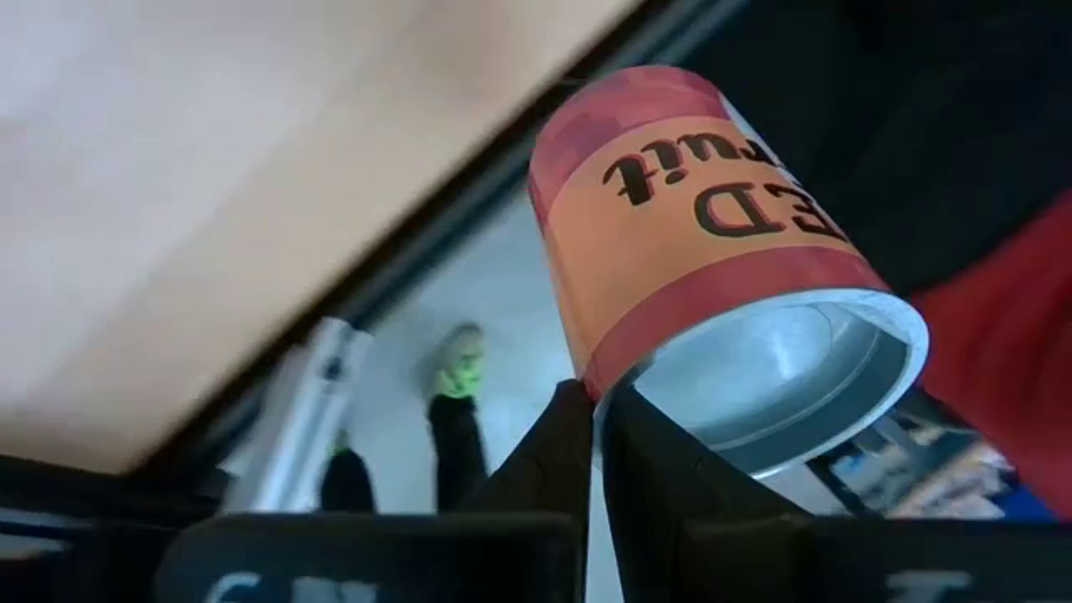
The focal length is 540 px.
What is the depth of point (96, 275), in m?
0.165
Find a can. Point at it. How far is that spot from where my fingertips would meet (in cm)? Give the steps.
Where the fingertips would meet: pixel (591, 401), depth ~ 11.0 cm
Can: pixel (731, 310), depth ~ 8.6 cm
Forward = object depth - fingertip depth = 8.6 - 11.0 = -2.4 cm
Right of the fingertips ~ 2.0 cm
Down from the fingertips ~ -1.8 cm
Straight-line distance = sqrt(forward**2 + right**2 + down**2) = sqrt((-2.4)**2 + 2.0**2 + (-1.8)**2) = 3.6 cm
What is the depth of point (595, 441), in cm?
9.1
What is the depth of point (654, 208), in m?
0.104
